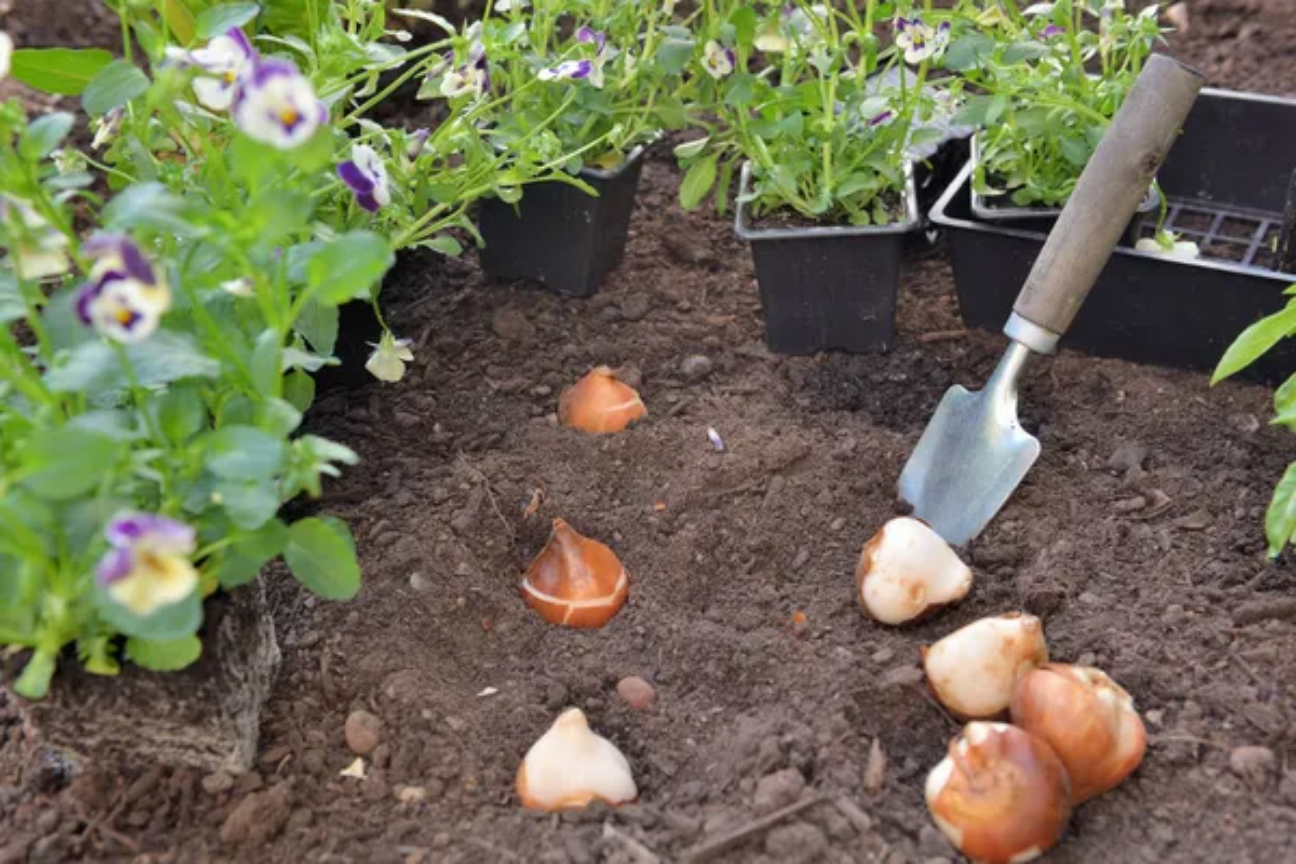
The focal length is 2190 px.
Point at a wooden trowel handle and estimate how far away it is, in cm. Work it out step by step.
Position in the image: (1109, 193)
Edges: (1037, 325), (1180, 63)
Span in pixels = √((1180 − 1037)² + (325 − 63)²) = 298 px
Actual span ≈ 12.8 cm
Distance = focal length × actual span / span in pixels = 2190 × 12.8 / 298 = 94.1 cm
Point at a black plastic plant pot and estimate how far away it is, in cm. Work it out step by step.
Position in the image: (828, 279)
Edges: (757, 271), (895, 288)
Span in pixels = √((895 − 757)² + (288 − 271)²) = 139 px
Actual span ≈ 6.7 cm
Distance = focal length × actual span / span in pixels = 2190 × 6.7 / 139 = 105.6 cm
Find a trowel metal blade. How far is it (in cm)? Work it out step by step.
Position in the image: (968, 461)
Edges: (936, 532), (1009, 381)
Span in pixels = √((1009 − 936)² + (532 − 381)²) = 168 px
Actual span ≈ 7.4 cm
Distance = focal length × actual span / span in pixels = 2190 × 7.4 / 168 = 96.5 cm
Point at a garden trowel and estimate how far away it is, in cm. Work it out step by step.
Position in the image: (1044, 309)
Edges: (932, 525), (1178, 63)
Span in pixels = √((1178 − 932)² + (525 − 63)²) = 523 px
Actual span ≈ 22.8 cm
Distance = focal length × actual span / span in pixels = 2190 × 22.8 / 523 = 95.5 cm
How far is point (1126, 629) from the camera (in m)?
0.88
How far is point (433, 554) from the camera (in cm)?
93.9
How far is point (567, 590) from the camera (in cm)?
91.1
